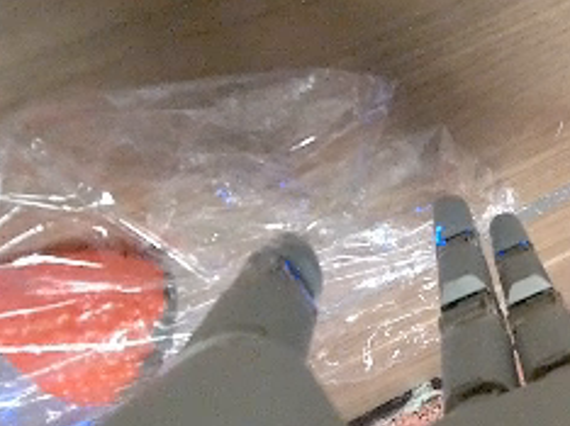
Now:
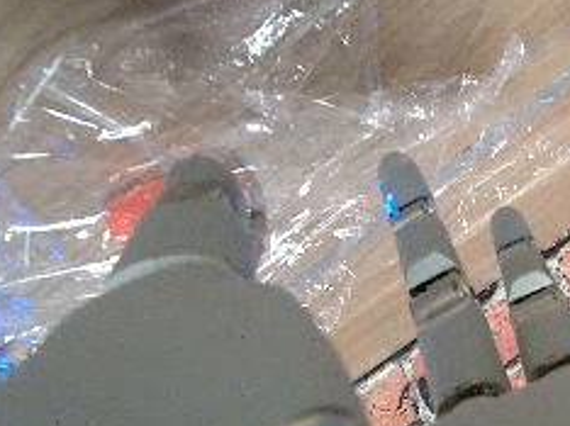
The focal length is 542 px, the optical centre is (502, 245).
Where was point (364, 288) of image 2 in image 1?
hidden
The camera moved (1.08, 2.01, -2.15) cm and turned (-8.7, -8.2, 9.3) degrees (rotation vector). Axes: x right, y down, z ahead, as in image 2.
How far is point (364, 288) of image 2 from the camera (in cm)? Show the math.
In image 1: hidden, so can't triangulate
Depth by eye ≈ 37.9 cm
